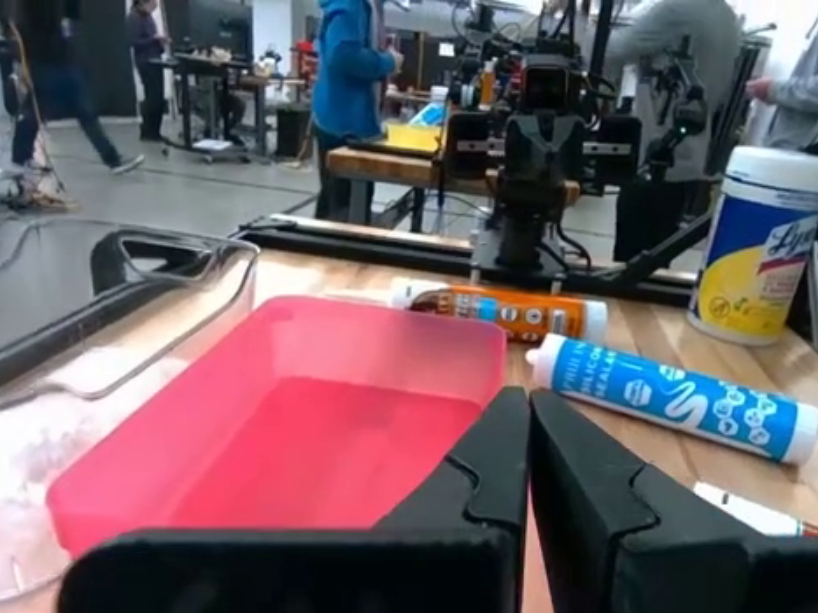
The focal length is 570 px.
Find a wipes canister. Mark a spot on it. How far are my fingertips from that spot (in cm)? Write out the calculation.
Where the fingertips would meet: at (539, 420), depth ≈ 11.0 cm
Wipes canister: at (775, 181), depth ≈ 60.4 cm
Forward = object depth − fingertip depth = 60.4 − 11.0 = 49.4 cm
Right of the fingertips ≈ 29.9 cm
Down from the fingertips ≈ -16.9 cm
Total distance = √(forward² + right² + down²) = √(49.4² + 29.9² + (-16.9)²) = 60.2 cm
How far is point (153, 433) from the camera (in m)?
0.293
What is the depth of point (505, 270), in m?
0.753
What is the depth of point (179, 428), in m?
0.318
